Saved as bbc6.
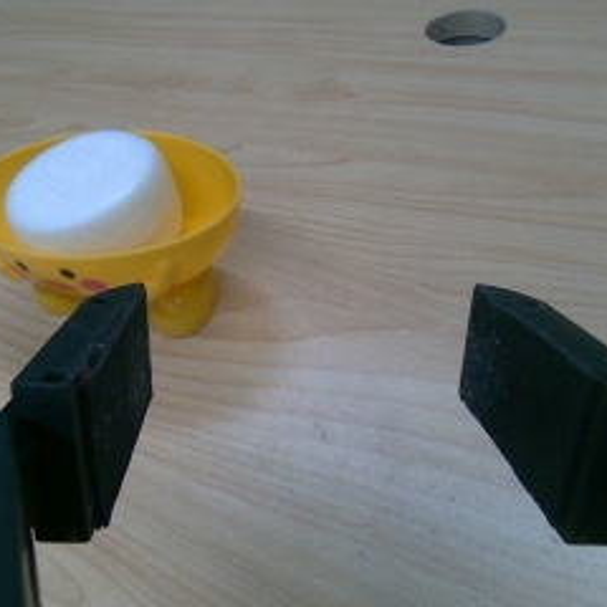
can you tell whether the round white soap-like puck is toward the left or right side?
left
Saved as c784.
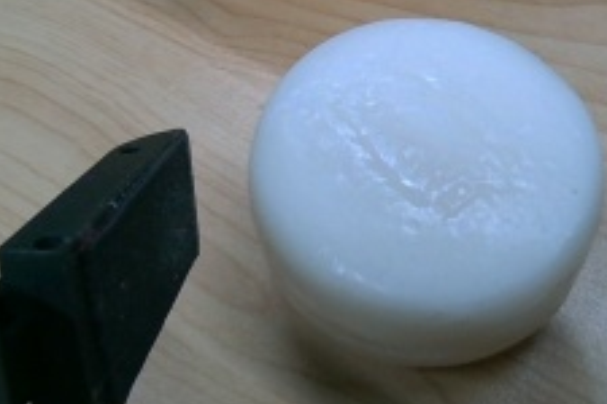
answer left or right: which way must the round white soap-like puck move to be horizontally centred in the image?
left
